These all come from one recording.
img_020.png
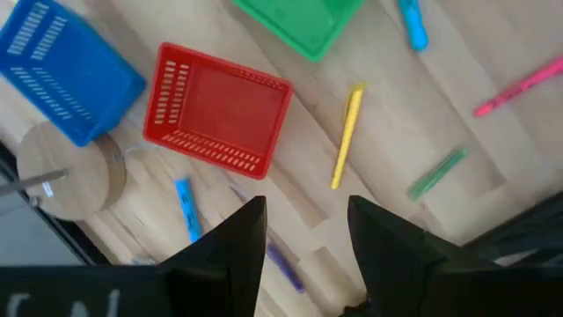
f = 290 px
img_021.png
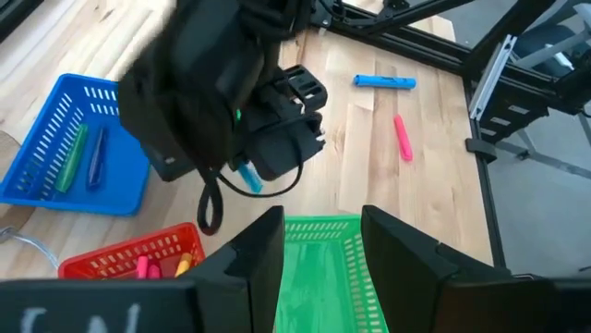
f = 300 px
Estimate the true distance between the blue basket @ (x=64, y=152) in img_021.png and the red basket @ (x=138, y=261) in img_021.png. 161 millimetres
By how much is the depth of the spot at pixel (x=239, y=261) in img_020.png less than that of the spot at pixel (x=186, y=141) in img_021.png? 98 millimetres
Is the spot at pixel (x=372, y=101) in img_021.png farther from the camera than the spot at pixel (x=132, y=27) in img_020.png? Yes
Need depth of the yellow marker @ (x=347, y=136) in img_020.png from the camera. 349 millimetres
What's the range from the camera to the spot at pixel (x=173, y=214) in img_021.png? 345 millimetres
